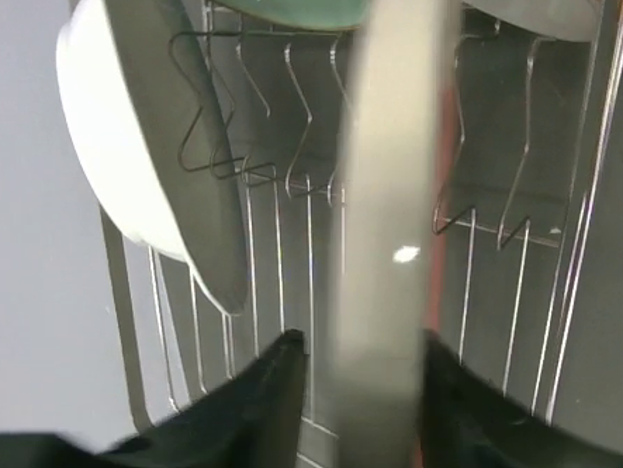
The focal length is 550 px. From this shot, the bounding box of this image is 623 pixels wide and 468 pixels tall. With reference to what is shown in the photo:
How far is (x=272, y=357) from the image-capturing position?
118mm

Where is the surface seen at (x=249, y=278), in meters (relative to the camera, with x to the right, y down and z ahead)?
(-0.052, 0.039, 0.475)

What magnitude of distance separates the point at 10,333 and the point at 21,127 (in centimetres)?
17.3

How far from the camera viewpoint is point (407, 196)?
88 millimetres

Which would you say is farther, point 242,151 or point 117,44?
point 242,151

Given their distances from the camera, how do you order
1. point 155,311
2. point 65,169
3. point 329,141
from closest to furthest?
point 329,141 < point 65,169 < point 155,311

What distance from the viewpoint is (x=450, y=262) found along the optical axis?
1.104ft

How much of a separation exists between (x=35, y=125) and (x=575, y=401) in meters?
0.466

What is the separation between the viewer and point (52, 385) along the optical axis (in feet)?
1.648

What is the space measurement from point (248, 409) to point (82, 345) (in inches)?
18.96

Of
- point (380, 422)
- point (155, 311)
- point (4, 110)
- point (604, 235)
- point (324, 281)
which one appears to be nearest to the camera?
point (380, 422)

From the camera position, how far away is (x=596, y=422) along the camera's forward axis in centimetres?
29.5

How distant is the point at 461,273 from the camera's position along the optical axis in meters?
0.334

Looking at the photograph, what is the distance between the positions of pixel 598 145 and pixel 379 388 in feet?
0.746

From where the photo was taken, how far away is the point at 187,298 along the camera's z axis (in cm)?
55.7

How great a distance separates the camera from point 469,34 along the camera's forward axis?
29.3 cm

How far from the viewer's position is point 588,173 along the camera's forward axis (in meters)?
0.269

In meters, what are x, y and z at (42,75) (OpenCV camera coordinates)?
(-0.226, -0.133, 0.490)

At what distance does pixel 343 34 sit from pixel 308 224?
0.134 metres

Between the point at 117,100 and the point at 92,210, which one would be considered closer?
the point at 117,100

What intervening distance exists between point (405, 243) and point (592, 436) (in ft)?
0.925

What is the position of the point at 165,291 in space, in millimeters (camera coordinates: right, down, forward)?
(-151, 61, 581)

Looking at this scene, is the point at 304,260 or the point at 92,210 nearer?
the point at 304,260
